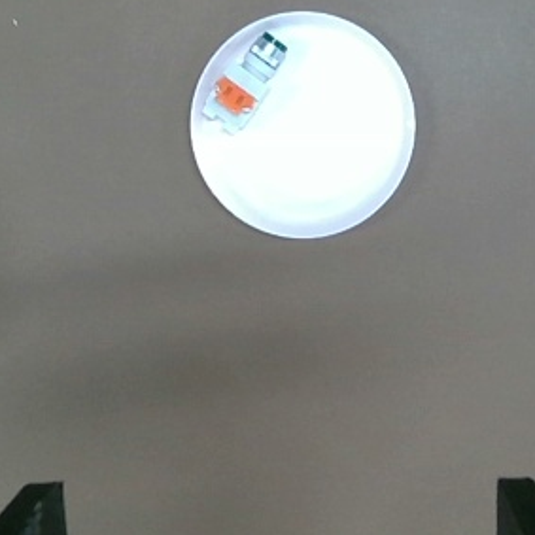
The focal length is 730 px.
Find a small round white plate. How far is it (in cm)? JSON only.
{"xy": [322, 150], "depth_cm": 61.7}
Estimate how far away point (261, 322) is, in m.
0.64
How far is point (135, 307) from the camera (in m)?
0.64
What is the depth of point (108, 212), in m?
0.63
